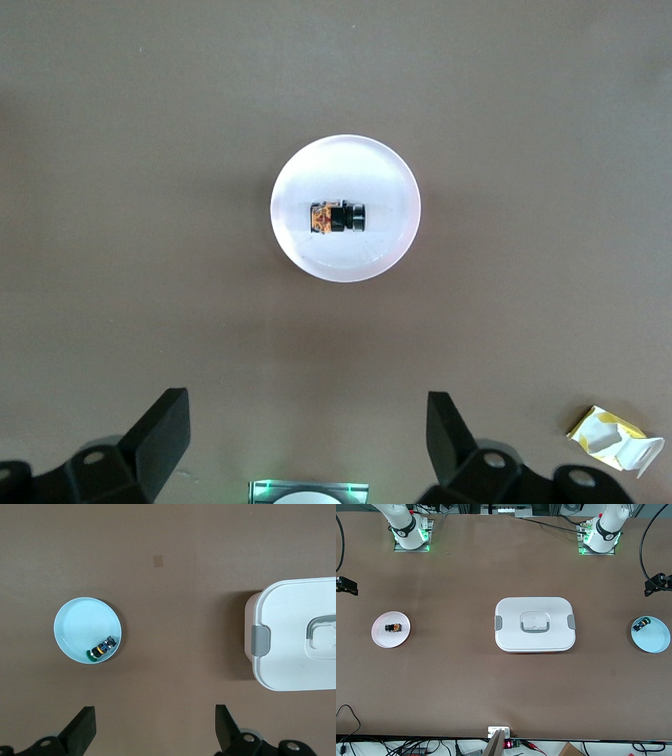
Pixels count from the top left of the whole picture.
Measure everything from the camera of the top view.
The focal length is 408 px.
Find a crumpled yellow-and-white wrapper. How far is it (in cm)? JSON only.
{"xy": [619, 437], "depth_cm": 62.2}
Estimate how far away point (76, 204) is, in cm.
50.7
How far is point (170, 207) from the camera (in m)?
0.511
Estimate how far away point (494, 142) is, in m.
0.497
